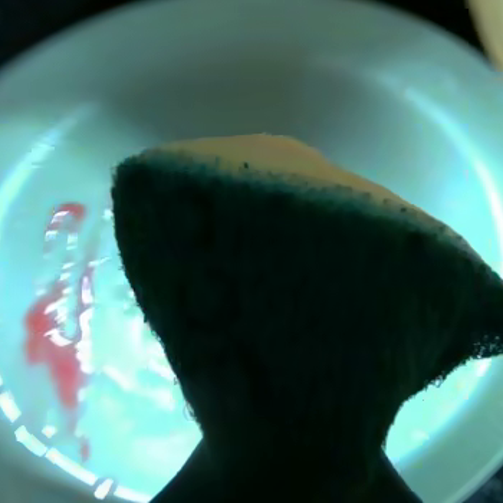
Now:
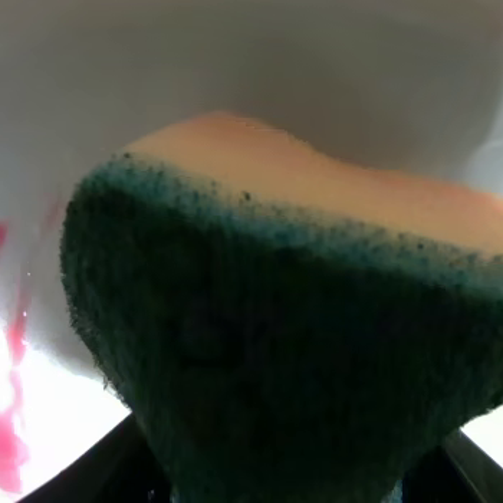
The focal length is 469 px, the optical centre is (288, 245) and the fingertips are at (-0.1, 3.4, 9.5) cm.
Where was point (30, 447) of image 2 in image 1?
[85, 374]
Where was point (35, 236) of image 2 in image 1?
[104, 214]
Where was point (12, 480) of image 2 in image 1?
[73, 400]
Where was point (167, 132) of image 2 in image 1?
[199, 139]
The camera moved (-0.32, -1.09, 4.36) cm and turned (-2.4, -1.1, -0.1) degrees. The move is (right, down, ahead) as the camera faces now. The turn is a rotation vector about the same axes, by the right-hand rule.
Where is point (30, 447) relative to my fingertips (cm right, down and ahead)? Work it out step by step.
In image 1: (85, 374)
Lens distortion: small
Without the rotation = (85, 374) rotated by (2.4, 1.1, 0.1) degrees = (97, 352)
Disparity in y = 352 - 447 = -95 px
Pixels from centre = 352 - 245 = 107 px
Depth = (focal length * move down - pixels from centre * move ahead) / disparity = (469 * (-1.09) - 107 * 4.36) / (-95) = (-511.21 - 466.52) / (-95) = -977.73 / (-95) = 10.3 cm
Right of the camera = (x - centre x) * depth / focal length = (30 - 288) * 10.3 / 469 = -5.7 cm
Down from the camera = (y - centre y) * depth / focal length = (447 - 245) * 10.3 / 469 = 4.4 cm
Offset = (right, down, depth) - fingertips = (-5.7, 4.4, 10.3) - (-0.1, 3.4, 9.5) = (-5.6, 1.0, 0.8) cm
Would closing now pinch that exact spot? no
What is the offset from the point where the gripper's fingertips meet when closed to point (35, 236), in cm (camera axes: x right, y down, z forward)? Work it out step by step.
In image 1: (104, 214)
Lens distortion: small
Without the rotation = (104, 214) rotated by (2.4, 1.1, 0.1) degrees = (114, 194)
Disparity in x = 114 - 35 = 79 px
Pixels from centre = 114 - 288 = -174 px
Depth = (focal length * move right - pixels from centre * move ahead) / disparity = (469 * (-0.32) - (-174) * 4.36) / 79 = (-150.08 - (-758.64)) / 79 = 608.56 / 79 = 7.7 cm
Right of the camera = (x - centre x) * depth / focal length = (35 - 288) * 7.7 / 469 = -4.2 cm
Down from the camera = (y - centre y) * depth / focal length = (236 - 245) * 7.7 / 469 = -0.1 cm
Offset = (right, down, depth) - fingertips = (-4.2, -0.1, 7.7) - (-0.1, 3.4, 9.5) = (-4.1, -3.5, -1.8) cm
Would closing now pinch that exact spot? no
